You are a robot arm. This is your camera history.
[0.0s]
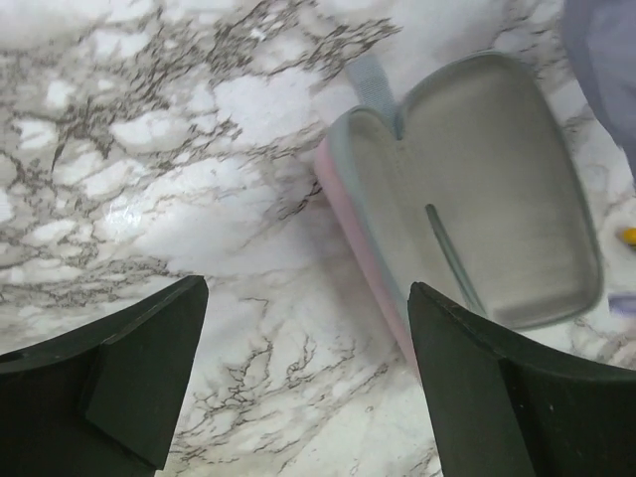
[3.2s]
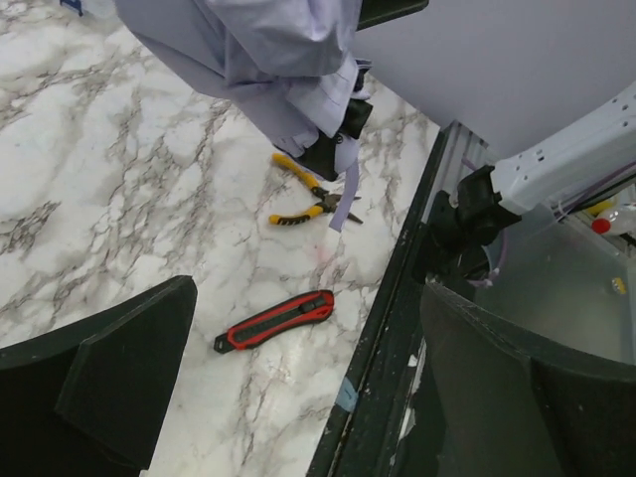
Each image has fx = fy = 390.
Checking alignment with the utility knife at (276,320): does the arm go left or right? Left.
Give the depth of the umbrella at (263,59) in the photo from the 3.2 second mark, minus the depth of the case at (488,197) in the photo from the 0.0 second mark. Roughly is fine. -5 inches.
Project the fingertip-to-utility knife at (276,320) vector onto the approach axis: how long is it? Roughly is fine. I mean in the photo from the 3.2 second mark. 5 inches.
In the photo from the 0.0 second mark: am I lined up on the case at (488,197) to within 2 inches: Nope.
